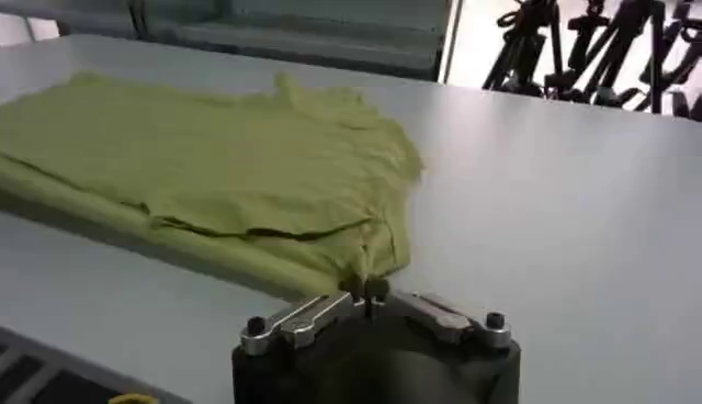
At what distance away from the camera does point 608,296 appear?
0.807 ft

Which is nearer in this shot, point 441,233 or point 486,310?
point 486,310

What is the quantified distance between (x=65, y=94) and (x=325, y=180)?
0.411 m

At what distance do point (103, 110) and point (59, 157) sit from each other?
0.426ft

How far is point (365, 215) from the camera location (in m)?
0.285

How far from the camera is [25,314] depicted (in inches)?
8.34

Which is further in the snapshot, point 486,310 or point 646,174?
point 646,174

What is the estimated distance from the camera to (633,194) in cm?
36.1

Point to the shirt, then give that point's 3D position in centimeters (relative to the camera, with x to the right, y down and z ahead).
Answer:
[221,166], at (-13.0, -4.1, 35.1)

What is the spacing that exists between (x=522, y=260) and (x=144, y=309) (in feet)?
0.854

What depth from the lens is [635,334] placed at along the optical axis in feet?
0.729

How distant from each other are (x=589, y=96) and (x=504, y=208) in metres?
0.991

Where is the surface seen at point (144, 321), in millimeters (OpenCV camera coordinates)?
(-124, 66, 212)

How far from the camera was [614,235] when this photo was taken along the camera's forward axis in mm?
304

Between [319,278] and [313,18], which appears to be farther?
[313,18]

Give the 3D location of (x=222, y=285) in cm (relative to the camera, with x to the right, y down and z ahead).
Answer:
(-8.7, 5.0, 23.7)

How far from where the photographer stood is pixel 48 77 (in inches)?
21.79

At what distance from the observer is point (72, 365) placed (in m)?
0.197
